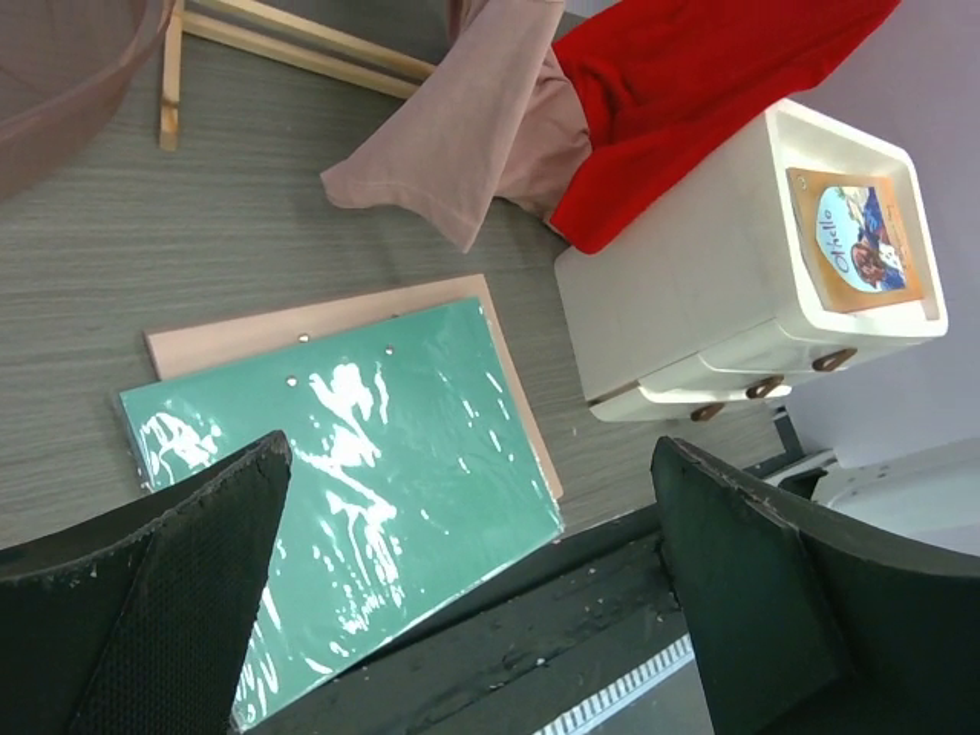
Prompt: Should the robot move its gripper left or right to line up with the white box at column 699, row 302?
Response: right

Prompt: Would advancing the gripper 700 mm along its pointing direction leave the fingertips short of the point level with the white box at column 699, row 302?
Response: no

